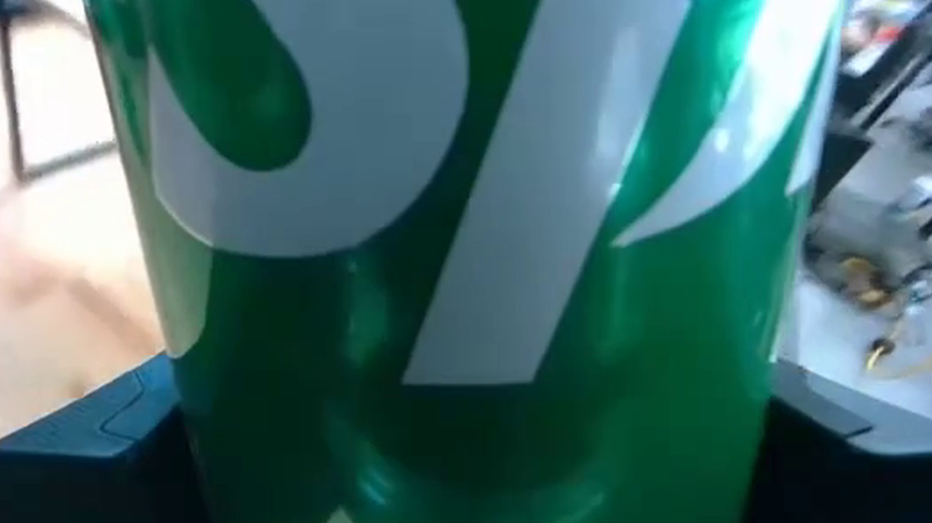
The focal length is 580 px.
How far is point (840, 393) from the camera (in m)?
0.07
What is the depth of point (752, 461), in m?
0.07
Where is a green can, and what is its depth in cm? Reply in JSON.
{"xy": [470, 111], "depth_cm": 4.6}
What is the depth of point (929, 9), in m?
2.54
